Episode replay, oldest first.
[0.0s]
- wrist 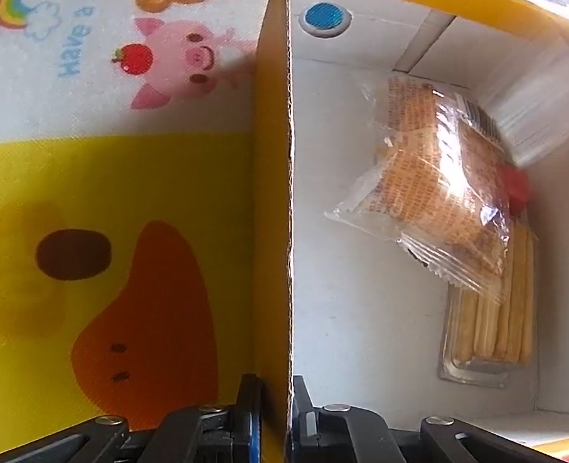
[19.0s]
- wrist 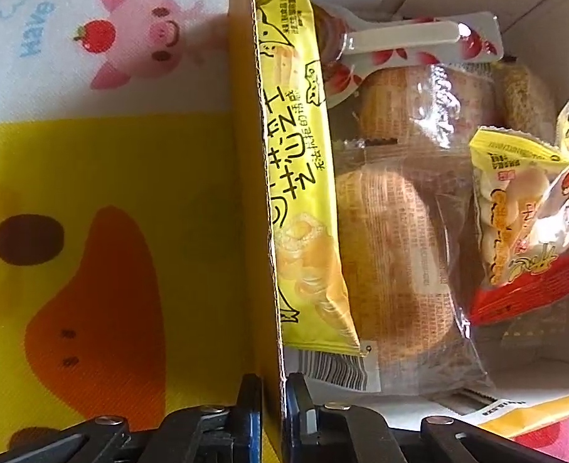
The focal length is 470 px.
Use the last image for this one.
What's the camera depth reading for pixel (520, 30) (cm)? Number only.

19.5

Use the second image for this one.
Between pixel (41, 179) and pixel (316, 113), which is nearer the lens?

pixel (316, 113)

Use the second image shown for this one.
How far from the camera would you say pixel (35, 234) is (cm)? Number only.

17.9

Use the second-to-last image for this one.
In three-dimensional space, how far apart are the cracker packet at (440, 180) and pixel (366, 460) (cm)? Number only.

13.6

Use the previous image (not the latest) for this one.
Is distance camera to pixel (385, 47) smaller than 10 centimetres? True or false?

False.

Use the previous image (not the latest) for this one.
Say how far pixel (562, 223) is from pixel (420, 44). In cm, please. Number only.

10.3

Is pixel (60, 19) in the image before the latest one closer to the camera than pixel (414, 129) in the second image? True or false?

False.

